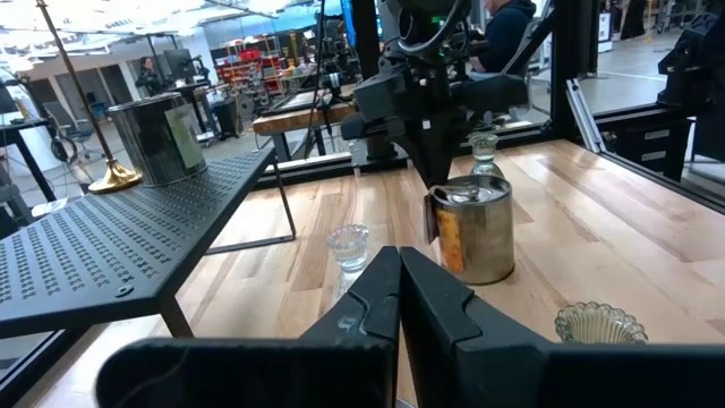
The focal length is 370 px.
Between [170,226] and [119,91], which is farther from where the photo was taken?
[119,91]

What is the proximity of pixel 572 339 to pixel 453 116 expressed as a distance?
21.6cm

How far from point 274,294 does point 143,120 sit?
0.24m

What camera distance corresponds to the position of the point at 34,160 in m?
3.23

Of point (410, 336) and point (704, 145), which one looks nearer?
point (410, 336)

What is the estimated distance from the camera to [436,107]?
1.096 feet

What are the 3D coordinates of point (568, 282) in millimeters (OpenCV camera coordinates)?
(199, 74, 357)

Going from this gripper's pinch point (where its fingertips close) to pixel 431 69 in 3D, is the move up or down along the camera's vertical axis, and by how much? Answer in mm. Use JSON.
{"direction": "up", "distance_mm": 139}

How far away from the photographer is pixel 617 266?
1.197 feet

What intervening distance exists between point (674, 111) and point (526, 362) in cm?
82.7

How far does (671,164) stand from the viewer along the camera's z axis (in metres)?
0.67

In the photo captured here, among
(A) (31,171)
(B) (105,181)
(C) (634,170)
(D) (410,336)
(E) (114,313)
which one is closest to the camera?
(D) (410,336)

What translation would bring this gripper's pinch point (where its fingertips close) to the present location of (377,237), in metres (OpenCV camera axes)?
(0.007, 0.022, 0.398)

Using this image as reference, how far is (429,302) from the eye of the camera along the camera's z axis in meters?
0.07

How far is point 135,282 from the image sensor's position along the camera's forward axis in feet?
0.75

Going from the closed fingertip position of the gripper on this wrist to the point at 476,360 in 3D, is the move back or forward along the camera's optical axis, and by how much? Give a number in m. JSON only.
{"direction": "back", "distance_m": 0.060}

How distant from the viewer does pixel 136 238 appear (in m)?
0.29

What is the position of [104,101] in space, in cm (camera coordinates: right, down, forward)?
(-267.7, -108.8, 372.9)

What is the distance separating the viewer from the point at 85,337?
0.43 m

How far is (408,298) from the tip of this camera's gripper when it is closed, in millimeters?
23

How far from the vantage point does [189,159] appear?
43.1 centimetres

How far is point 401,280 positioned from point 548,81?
0.77m

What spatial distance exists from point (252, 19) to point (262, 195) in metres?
3.60

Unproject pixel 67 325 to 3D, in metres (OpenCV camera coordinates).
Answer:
(-0.176, 0.070, 0.214)

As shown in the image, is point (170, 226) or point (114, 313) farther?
point (170, 226)

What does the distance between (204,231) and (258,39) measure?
13.059ft

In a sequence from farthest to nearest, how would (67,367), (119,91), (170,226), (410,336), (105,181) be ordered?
(119,91), (105,181), (67,367), (170,226), (410,336)
